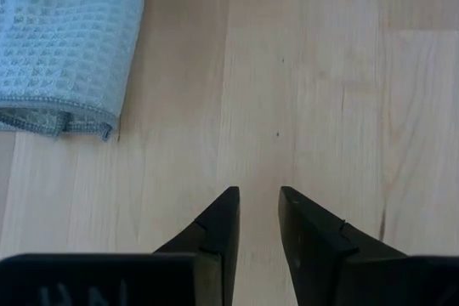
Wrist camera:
the towel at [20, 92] ahead of fingertips along the approach axis:
5.0 cm
TCP correction for the towel:
left: 12.2 cm / up: 3.8 cm
